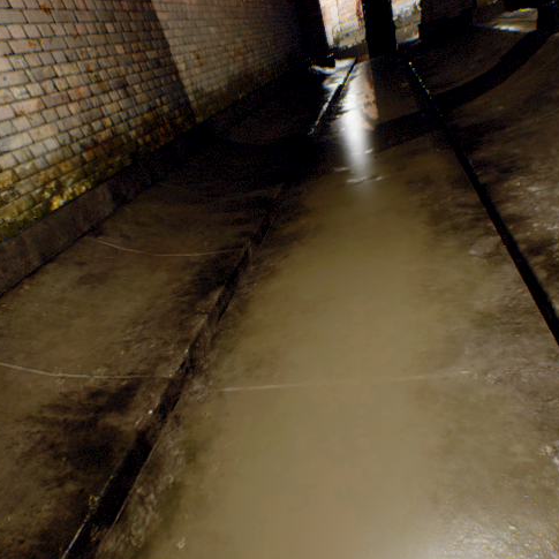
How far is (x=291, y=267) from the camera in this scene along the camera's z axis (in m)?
2.57

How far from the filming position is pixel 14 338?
217 cm

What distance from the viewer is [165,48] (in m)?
5.03

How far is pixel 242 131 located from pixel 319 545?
591 cm

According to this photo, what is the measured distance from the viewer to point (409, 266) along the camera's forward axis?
212cm

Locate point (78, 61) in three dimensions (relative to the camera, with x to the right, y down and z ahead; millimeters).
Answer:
(-1794, -1939, 3622)

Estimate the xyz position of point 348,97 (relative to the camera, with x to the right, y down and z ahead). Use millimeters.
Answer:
(1540, -3927, 8372)

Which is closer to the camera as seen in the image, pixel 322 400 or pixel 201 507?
pixel 201 507

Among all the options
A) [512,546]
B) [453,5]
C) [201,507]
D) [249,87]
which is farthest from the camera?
[453,5]

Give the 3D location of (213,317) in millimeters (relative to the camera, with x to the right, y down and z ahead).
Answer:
(-386, 237, 2215)

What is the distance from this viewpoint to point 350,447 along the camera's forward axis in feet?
4.17

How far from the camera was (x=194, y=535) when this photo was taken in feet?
3.89

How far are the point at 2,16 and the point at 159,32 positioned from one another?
7.63 ft

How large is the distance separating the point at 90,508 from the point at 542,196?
261 cm

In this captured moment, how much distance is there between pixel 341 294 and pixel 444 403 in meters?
0.92

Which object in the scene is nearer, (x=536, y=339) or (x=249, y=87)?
(x=536, y=339)

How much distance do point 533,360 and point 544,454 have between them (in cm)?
40

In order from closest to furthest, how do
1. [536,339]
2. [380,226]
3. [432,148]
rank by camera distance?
[536,339] < [380,226] < [432,148]

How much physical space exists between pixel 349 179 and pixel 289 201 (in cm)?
64

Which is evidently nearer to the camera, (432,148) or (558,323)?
(558,323)

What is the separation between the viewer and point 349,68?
42.1ft

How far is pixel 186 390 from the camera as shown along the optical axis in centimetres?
183

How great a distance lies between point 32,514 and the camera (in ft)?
4.29
